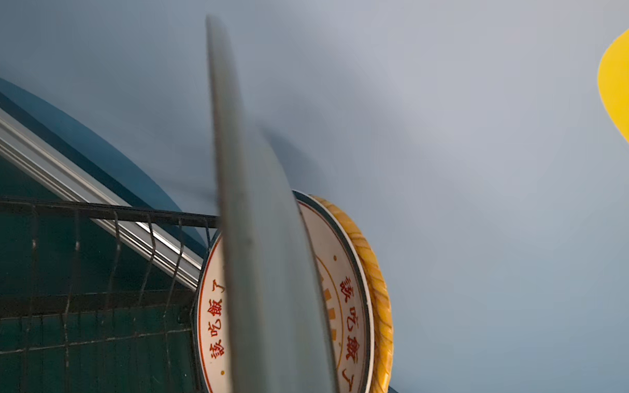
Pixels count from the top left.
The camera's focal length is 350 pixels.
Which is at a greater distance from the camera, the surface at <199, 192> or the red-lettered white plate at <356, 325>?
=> The surface at <199, 192>
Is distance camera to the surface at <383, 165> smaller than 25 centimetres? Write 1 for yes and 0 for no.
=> 0
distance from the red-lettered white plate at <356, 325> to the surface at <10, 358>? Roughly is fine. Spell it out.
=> Thirty-nine centimetres
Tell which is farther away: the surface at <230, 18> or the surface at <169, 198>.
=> The surface at <169, 198>
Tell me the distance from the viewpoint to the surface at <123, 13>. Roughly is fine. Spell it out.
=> Thirty-two centimetres
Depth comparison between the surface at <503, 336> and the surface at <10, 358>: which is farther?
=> The surface at <503, 336>
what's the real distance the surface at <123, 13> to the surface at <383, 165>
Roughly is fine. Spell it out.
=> Twenty-six centimetres
